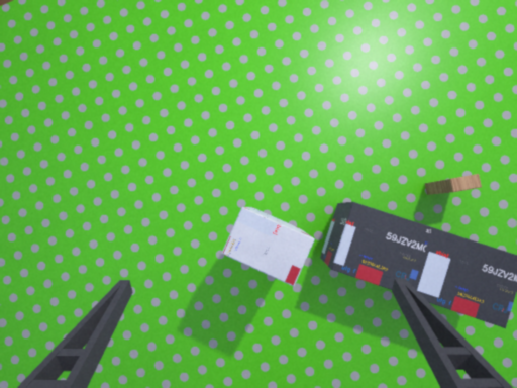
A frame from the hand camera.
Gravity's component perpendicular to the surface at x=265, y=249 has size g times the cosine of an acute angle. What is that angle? About 0 deg
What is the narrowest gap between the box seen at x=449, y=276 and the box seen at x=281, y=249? About 3.1 cm
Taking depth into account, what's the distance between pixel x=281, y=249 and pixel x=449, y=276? About 16.0 cm
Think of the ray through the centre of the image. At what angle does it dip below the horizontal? About 86 deg
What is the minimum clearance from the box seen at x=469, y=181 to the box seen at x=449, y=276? About 3.9 cm
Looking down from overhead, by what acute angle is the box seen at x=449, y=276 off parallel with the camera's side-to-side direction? About 18 deg
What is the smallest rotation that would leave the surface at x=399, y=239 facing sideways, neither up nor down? About 90 deg
